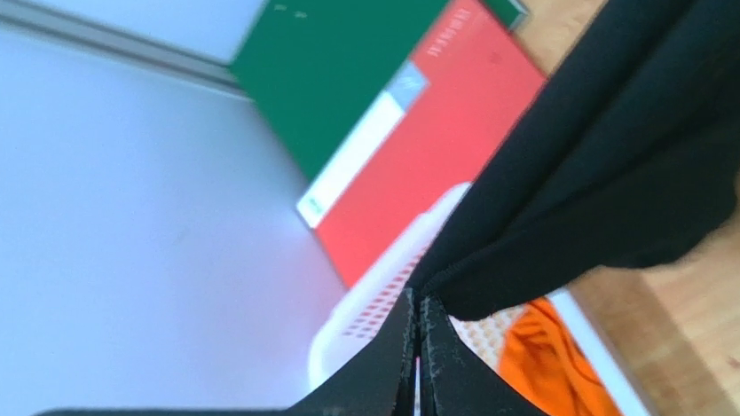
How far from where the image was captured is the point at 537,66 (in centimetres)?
49.2

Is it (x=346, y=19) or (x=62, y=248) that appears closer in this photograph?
(x=62, y=248)

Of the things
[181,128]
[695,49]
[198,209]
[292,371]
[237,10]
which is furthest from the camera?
[237,10]

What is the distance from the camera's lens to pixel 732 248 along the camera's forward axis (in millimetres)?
367

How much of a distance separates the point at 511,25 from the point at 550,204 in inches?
16.37

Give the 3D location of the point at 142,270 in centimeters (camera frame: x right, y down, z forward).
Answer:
(-19.6, 5.5, 51.8)

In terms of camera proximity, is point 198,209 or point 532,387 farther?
point 198,209

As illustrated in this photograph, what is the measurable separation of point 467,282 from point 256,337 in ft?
1.405

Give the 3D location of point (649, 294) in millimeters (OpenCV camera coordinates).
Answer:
(206, 64, 407)

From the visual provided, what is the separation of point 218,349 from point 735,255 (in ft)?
1.347

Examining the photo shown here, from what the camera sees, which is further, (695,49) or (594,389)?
(594,389)

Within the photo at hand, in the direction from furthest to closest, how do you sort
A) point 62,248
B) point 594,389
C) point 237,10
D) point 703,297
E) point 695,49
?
point 237,10
point 62,248
point 703,297
point 594,389
point 695,49

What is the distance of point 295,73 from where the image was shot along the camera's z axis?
70.5cm

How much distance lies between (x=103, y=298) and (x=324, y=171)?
0.276 meters

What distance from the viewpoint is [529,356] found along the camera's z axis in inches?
16.50

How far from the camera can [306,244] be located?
665mm

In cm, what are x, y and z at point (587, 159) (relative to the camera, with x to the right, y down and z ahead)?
(5.6, -1.2, 14.3)

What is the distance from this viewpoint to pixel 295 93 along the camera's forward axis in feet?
2.327

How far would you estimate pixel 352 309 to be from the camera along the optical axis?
0.502 m

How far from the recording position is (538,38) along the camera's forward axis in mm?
505

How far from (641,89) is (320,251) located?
21.81 inches

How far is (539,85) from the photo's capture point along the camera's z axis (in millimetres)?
483

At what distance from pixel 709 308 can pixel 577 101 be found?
1.035ft
